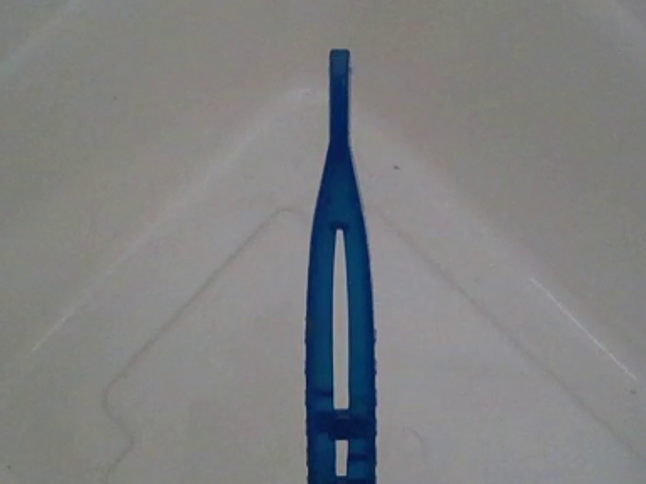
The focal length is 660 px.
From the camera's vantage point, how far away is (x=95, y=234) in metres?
0.24

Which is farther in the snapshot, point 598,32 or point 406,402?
point 598,32

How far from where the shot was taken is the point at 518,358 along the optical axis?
0.24 meters

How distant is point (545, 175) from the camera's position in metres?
0.25

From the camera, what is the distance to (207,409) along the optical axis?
229 millimetres

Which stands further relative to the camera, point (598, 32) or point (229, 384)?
point (598, 32)

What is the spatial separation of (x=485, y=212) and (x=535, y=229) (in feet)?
0.07

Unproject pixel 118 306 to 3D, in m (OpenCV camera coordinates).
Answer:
(-0.072, 0.023, 0.232)

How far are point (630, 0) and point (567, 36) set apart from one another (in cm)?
3.1

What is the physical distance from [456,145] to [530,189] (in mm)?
33

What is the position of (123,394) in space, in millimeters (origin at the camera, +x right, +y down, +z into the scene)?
(-69, 53, 228)

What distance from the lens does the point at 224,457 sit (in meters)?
0.23

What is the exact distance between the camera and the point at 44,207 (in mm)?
236

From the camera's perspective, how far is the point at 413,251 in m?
0.24

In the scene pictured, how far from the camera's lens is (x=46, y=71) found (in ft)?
0.80

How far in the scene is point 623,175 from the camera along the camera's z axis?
25.3 centimetres

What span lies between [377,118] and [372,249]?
0.05 metres

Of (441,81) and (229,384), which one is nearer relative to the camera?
(229,384)

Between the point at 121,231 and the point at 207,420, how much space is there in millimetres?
74

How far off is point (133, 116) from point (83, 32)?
3.6 centimetres

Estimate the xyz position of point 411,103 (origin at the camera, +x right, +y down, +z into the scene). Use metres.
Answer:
(0.033, -0.052, 0.251)
